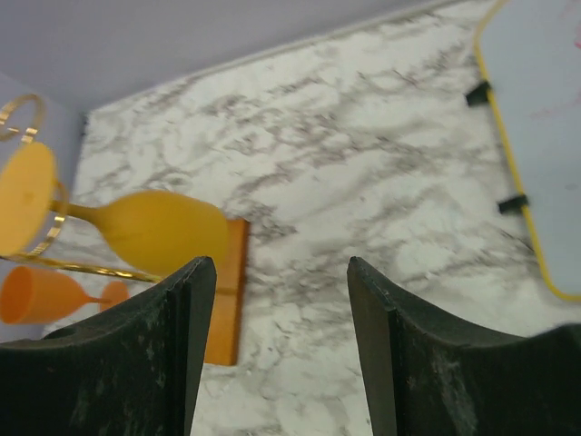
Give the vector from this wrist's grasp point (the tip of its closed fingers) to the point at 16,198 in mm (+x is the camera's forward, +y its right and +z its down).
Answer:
(79, -174, -34)

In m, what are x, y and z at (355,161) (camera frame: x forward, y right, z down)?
(0.512, 0.089, -0.085)

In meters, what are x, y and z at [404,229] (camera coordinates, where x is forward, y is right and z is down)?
(0.458, 0.143, 0.011)

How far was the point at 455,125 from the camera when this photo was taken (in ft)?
1.526

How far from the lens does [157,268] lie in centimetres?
30.2

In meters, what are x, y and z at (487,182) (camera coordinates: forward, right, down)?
(0.430, 0.237, -0.047)

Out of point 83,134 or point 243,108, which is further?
point 83,134

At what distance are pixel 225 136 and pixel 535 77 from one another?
456mm

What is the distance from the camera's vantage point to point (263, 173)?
1.880ft

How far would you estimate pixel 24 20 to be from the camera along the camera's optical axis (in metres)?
0.596

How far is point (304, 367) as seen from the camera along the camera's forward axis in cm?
46.5

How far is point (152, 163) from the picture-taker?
0.691 meters

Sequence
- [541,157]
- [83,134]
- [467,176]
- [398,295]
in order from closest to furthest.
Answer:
[398,295] < [541,157] < [467,176] < [83,134]

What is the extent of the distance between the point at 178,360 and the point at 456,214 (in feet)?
1.345

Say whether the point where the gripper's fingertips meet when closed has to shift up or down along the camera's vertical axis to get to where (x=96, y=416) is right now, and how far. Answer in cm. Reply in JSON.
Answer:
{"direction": "down", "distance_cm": 1.6}

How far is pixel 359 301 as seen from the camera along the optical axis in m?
0.124

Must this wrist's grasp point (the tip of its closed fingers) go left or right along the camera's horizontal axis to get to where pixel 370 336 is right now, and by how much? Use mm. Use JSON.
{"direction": "right", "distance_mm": 28}

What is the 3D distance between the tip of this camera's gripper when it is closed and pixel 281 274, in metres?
0.369

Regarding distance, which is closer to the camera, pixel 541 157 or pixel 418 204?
pixel 541 157

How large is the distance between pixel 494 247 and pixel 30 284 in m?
0.618

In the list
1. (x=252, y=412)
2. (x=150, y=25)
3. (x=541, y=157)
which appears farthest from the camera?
(x=150, y=25)

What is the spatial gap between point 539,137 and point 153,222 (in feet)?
1.272

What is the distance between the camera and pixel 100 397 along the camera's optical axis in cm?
6.3

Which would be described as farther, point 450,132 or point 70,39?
point 70,39

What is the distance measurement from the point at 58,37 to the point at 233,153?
0.384 m

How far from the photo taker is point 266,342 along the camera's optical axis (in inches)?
19.53

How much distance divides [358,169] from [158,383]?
0.452 metres
